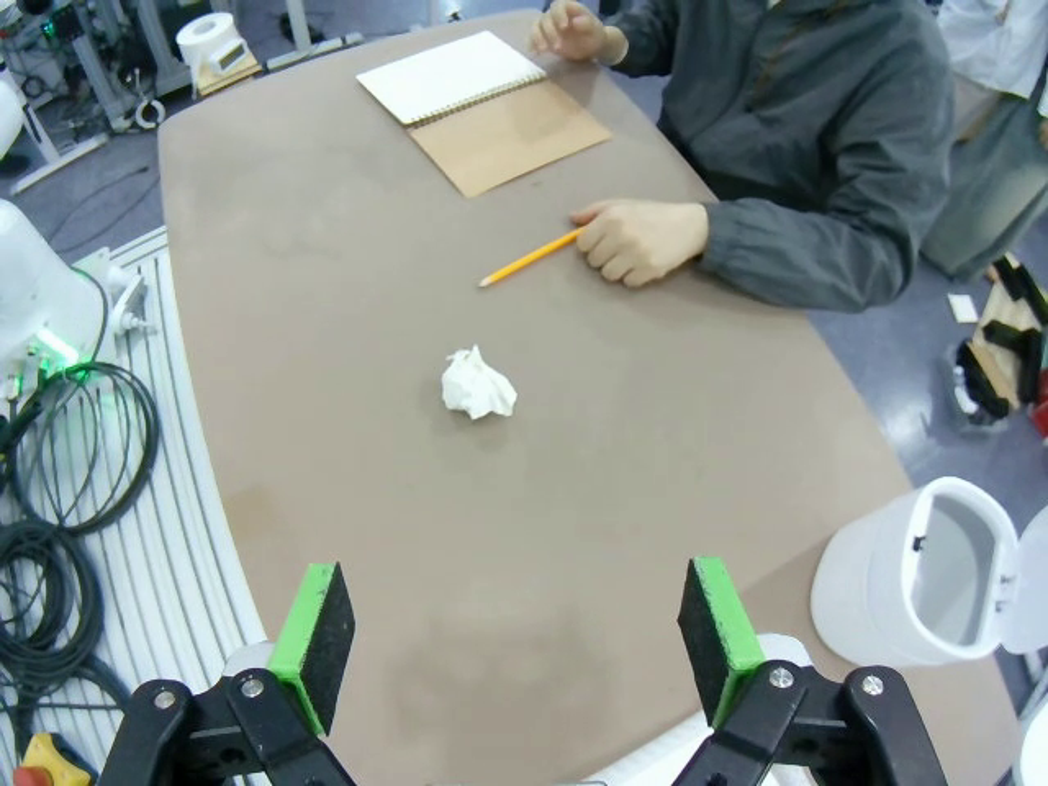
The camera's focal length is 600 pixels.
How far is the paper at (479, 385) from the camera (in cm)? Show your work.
Actual size ≈ 4.7 cm
Edge pixels: (453, 410), (495, 371)
Apparent size = √((495 − 453)² + (410 − 371)²) = 57 px
Depth = focal length × actual size / apparent size = 600 × 4.7 / 57 = 49.5 cm
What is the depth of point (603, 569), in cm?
46.5
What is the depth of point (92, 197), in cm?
171.7
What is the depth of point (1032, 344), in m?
1.588
